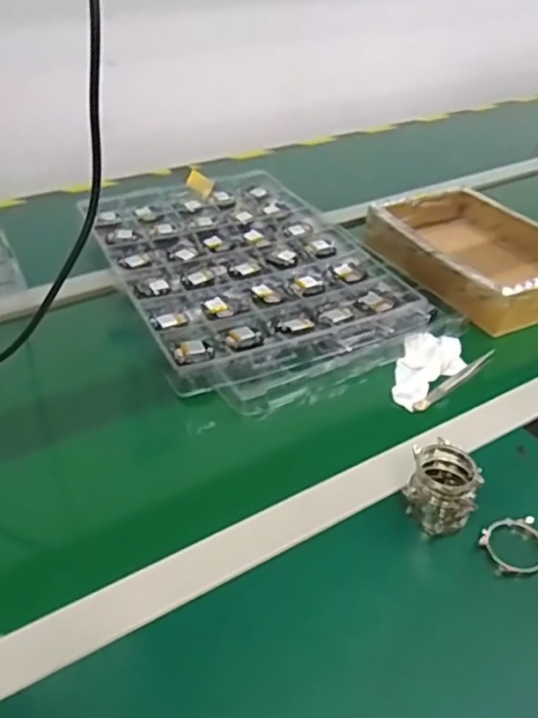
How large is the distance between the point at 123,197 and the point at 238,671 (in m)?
0.733

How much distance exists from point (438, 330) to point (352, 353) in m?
0.121

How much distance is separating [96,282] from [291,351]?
27.1 cm

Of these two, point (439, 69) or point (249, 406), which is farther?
point (439, 69)

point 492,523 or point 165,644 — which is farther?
point 492,523

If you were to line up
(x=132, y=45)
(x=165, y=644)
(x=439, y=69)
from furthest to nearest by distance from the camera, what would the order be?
(x=439, y=69) > (x=132, y=45) > (x=165, y=644)

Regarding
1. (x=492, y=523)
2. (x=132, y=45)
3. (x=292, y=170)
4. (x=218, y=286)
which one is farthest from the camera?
(x=132, y=45)

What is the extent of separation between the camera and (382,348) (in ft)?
2.199

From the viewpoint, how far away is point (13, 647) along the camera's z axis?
408 mm

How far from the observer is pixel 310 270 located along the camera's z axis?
0.787 metres

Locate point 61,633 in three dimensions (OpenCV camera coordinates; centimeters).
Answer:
(-14.0, 18.5, 41.6)

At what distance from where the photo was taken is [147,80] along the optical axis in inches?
75.96

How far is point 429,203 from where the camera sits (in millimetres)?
897

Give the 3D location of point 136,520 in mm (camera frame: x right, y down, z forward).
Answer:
(-211, 257, 989)

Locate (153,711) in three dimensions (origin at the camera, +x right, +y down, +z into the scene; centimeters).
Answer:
(-7.2, 21.9, 38.1)

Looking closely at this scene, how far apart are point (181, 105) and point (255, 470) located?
4.687ft

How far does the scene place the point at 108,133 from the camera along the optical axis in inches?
77.96

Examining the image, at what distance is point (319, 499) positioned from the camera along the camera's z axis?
19.91 inches

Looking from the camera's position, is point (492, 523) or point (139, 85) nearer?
point (492, 523)

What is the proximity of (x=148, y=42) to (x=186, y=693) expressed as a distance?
1868 millimetres

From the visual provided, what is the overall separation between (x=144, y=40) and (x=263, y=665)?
6.070ft

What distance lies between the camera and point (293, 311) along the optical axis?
70.7cm

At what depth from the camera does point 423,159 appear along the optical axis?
56.38 inches
